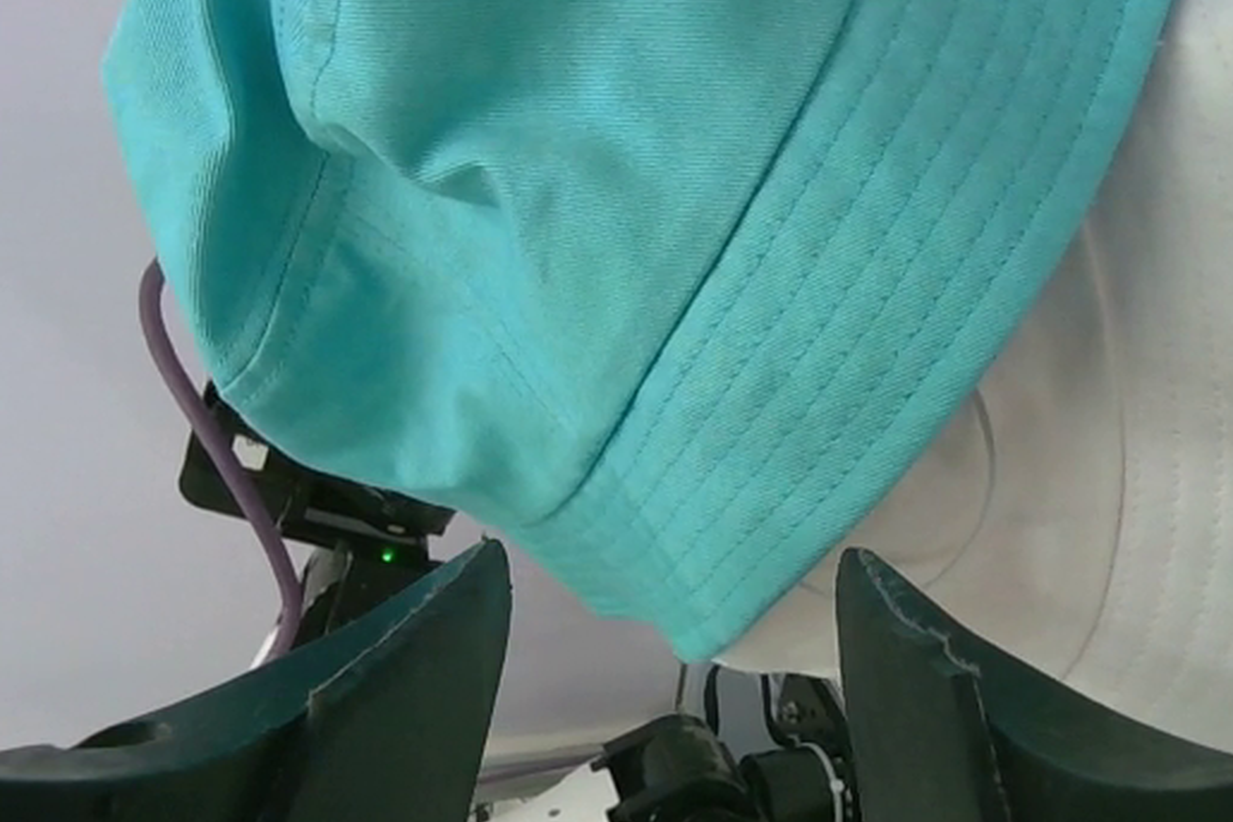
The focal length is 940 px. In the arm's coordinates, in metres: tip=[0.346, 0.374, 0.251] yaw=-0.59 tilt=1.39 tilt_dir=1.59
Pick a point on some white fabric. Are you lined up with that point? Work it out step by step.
White fabric: pixel (1181, 502)
Where the gripper would land if lowered vertically: (1200, 559)
Offset right in the image ≈ 0.001 m
Offset up in the image ≈ 0.011 m
Image right, in the arm's axes = (cos(yaw), sin(yaw)) = (cos(-0.59), sin(-0.59)) = (0.831, -0.556)
Image up, in the arm's axes = (-sin(yaw), cos(yaw)) = (0.556, 0.831)
Move = offset right × image right + offset up × image up = 0.001 × (0.831, -0.556) + 0.011 × (0.556, 0.831) = (0.007, 0.009) m
New position = tip + move = (0.346, 0.374) + (0.007, 0.009) = (0.353, 0.383) m
Length of the move = √(0.007² + 0.009²) = 0.011 m
Lined up (within 0.02 m)? 0.011 < 0.02, so yes
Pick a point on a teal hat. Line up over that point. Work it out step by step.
Teal hat: pixel (602, 214)
Where the gripper would land if lowered vertically: (1200, 559)
Offset right in the image ≈ -0.011 m
Offset up in the image ≈ 0.059 m
Image right, in the arm's axes = (cos(yaw), sin(yaw)) = (cos(-0.59), sin(-0.59)) = (0.831, -0.556)
Image up, in the arm's axes = (-sin(yaw), cos(yaw)) = (0.556, 0.831)
Move = offset right × image right + offset up × image up = -0.011 × (0.831, -0.556) + 0.059 × (0.556, 0.831) = (0.024, 0.055) m
New position = tip + move = (0.346, 0.374) + (0.024, 0.055) = (0.370, 0.429) m
Length of the move = √(0.024² + 0.055²) = 0.060 m
Lined up before moving (within 0.02 m)? 0.060 ≥ 0.02, so no
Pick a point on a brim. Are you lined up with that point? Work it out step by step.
Brim: pixel (920, 202)
Where the gripper would land if lowered vertically: (1200, 559)
Offset right in the image ≈ 0.016 m, after correcting for the viewing angle (in raw pixels, the point is left of the landing spot)
Offset up in the image ≈ 0.057 m
Image right, in the arm's axes = (cos(yaw), sin(yaw)) = (cos(-0.59), sin(-0.59)) = (0.831, -0.556)
Image up, in the arm's axes = (-sin(yaw), cos(yaw)) = (0.556, 0.831)
Move = offset right × image right + offset up × image up = 0.016 × (0.831, -0.556) + 0.057 × (0.556, 0.831) = (0.045, 0.038) m
New position = tip + move = (0.346, 0.374) + (0.045, 0.038) = (0.391, 0.412) m
Length of the move = √(0.045² + 0.038²) = 0.059 m
Lined up (within 0.02 m)? 0.059 ≥ 0.02, so no
